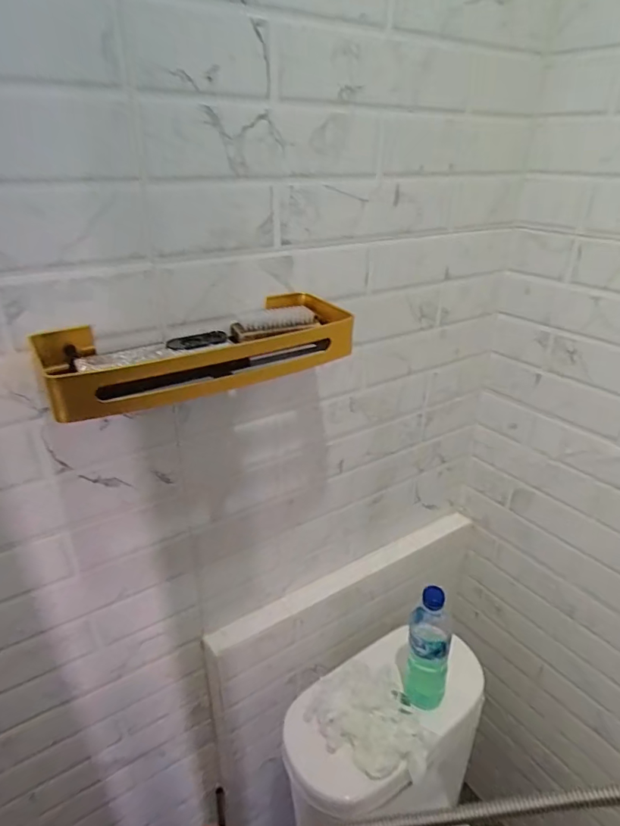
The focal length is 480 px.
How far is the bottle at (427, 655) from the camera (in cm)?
75.8
